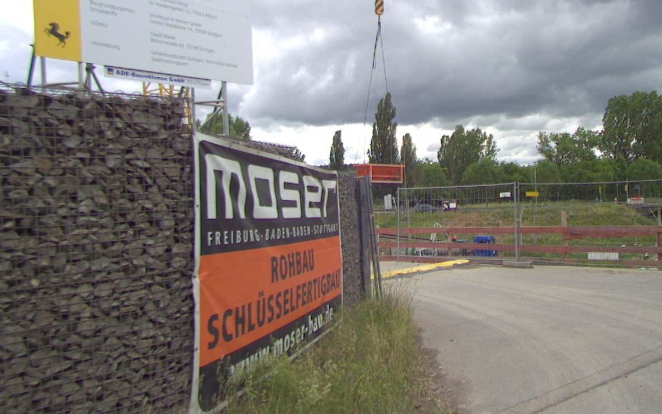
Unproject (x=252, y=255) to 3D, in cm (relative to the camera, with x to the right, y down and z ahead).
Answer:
(-57, 34, 422)

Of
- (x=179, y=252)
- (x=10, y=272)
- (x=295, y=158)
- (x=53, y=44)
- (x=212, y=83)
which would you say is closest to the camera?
(x=10, y=272)

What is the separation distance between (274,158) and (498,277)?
25.4ft

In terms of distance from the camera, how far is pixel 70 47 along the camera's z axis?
22.6ft

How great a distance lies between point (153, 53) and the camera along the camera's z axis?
762 cm

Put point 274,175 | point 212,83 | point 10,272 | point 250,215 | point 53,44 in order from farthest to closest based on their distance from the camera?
point 212,83, point 53,44, point 274,175, point 250,215, point 10,272

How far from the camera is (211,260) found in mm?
3646

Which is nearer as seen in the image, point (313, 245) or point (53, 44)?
point (313, 245)

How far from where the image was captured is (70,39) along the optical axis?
6.91 meters

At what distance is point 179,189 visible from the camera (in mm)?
3498

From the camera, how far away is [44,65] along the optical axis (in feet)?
23.2

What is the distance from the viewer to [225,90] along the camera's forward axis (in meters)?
8.92

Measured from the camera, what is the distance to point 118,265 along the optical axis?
3.27 meters

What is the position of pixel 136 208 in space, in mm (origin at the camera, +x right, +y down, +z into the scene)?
(-1120, 6, 3351)

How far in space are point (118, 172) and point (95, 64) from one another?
4821 millimetres

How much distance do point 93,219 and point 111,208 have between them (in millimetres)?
122

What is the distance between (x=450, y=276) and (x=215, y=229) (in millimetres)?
8649

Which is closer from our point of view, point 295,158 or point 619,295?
point 295,158

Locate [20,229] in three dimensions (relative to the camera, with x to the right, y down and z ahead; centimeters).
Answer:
(-158, 11, 301)

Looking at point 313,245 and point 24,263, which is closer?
point 24,263

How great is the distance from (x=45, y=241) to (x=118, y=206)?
0.40 m

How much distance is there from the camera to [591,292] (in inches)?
361

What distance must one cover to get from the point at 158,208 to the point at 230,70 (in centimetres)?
539
